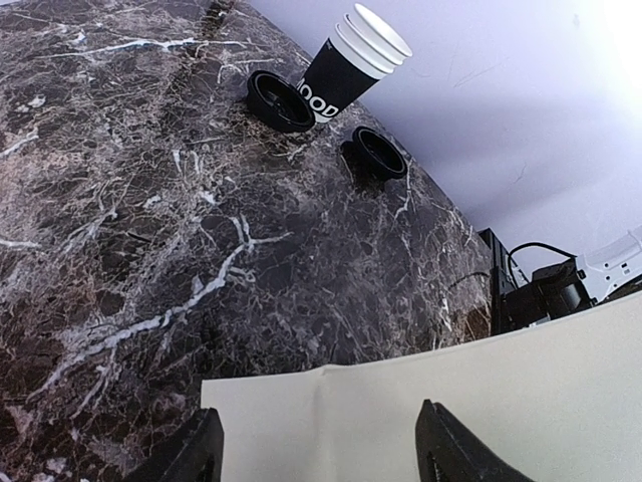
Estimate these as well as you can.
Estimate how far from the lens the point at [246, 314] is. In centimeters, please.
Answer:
Estimated at 22.8 cm.
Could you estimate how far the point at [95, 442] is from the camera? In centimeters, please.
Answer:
About 13.1 cm from the camera.
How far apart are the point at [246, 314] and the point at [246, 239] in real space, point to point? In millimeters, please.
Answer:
About 61 mm.
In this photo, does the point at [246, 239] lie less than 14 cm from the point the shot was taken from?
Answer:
No
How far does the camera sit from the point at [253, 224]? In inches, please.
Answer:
Roughly 10.7 in.
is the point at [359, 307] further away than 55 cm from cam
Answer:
No
